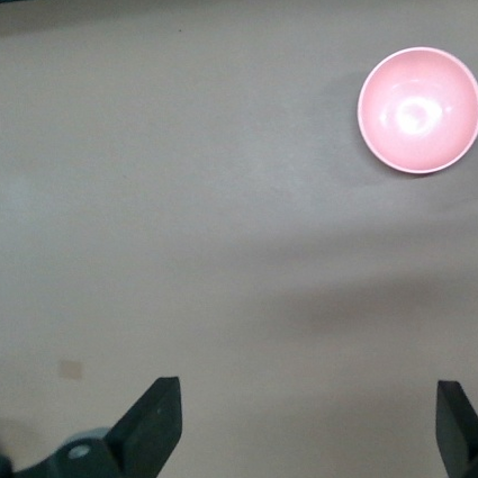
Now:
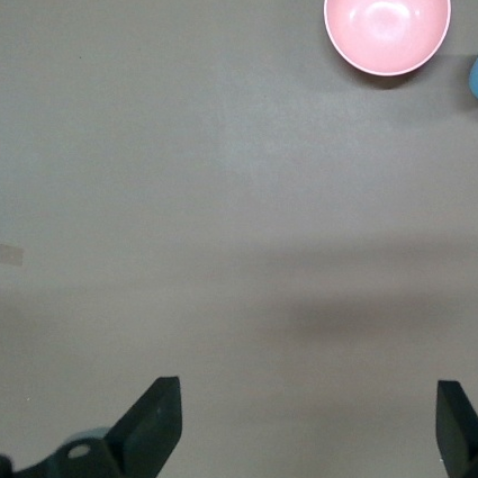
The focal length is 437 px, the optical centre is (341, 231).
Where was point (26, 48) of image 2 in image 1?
[74, 174]
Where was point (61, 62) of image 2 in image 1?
[107, 183]
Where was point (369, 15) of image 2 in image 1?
[399, 111]
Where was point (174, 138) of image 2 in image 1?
[220, 245]
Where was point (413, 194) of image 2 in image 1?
[457, 275]
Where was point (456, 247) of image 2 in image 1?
out of view
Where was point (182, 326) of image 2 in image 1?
[243, 424]
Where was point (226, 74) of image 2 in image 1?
[265, 179]
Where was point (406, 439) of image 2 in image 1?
out of view
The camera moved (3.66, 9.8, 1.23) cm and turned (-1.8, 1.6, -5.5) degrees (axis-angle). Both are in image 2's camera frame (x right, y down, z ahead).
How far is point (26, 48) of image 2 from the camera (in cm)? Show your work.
In image 1: (74, 174)
Lens distortion: small
With the camera's turn undone = (74, 174) rotated by (1.8, -1.6, 5.5) degrees = (63, 132)
Parallax in y = 132 - 48 = 84 px
Pixels from centre = 132 - 231 = -99 px
Depth = (focal length · move down - pixels from centre · move ahead) / parallax = (437 · 9.8 - (-99) · 1.23) / 84 = (4282.6 - (-121.77)) / 84 = 4404.37 / 84 = 52.4 cm
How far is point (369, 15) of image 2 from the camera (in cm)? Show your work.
In image 1: (399, 111)
Lens distortion: small
With the camera's turn undone = (399, 111) rotated by (1.8, -1.6, 5.5) degrees = (399, 102)
Parallax in y = 102 - 15 = 87 px
Pixels from centre = 102 - 231 = -129 px
Depth = (focal length · move down - pixels from centre · move ahead) / parallax = (437 · 9.8 - (-129) · 1.23) / 87 = (4282.6 - (-158.67)) / 87 = 4441.27 / 87 = 51.0 cm
